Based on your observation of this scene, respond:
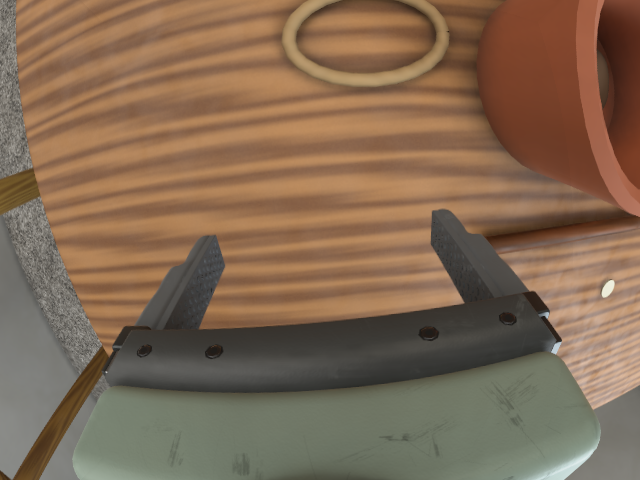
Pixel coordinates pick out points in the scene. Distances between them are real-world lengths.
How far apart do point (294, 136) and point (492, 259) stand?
7.84 inches

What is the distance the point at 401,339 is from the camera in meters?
0.068

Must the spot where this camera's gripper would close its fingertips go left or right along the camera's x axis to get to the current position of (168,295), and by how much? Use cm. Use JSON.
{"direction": "left", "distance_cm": 6.2}

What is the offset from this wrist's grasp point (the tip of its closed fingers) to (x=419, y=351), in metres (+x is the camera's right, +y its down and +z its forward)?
(0.019, 0.024, -0.100)

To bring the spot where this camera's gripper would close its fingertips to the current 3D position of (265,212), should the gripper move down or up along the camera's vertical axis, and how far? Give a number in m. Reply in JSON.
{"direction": "up", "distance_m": 0.024}

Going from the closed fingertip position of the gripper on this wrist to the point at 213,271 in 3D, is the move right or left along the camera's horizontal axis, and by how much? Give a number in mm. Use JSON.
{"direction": "left", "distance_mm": 55}

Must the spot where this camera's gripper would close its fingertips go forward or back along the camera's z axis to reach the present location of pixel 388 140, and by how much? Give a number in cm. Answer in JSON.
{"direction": "forward", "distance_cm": 9.9}

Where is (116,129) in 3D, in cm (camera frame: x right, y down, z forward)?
(-19.6, -10.6, 25.5)

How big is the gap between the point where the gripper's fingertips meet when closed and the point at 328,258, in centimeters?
14.4

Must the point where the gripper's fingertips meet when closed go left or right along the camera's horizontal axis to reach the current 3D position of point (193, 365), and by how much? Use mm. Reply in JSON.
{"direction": "left", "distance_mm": 32}

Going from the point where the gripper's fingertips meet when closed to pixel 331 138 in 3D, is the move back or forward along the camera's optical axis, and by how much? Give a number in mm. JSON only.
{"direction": "forward", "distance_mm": 99}

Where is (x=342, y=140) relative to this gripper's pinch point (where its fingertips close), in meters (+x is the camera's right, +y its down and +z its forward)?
(0.017, -0.084, 0.100)

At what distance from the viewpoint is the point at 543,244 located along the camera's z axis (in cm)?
27.9

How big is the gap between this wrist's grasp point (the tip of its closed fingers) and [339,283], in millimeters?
160

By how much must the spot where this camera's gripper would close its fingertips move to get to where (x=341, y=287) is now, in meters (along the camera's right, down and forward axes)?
(0.019, 0.048, 0.155)

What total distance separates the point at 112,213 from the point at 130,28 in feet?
0.613

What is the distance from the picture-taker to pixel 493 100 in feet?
0.732

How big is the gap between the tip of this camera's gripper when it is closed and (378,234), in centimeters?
14.3

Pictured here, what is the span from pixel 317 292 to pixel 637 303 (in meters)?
0.533

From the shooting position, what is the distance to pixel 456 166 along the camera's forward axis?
0.888 feet
